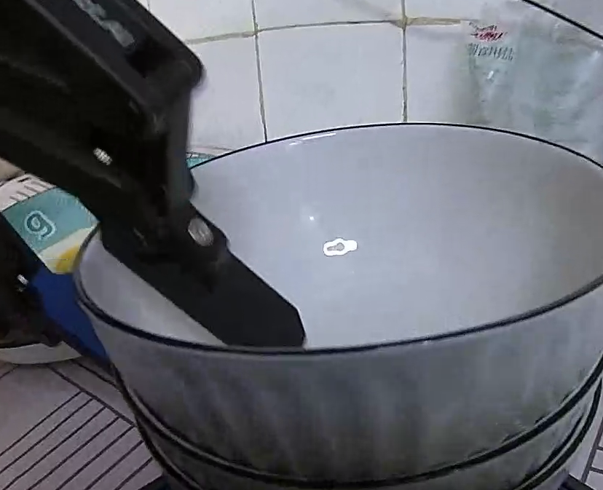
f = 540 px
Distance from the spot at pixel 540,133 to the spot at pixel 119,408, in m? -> I'd say 0.279 m.
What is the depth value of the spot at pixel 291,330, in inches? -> About 4.8 in.
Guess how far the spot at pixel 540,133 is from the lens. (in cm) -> 30.7 cm from the camera.
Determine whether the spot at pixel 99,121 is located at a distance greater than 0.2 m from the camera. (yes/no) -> no
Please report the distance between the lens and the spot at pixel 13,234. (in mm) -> Its depth is about 146 mm.
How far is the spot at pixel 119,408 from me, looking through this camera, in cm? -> The spot at pixel 119,408 sits about 20.9 cm away.
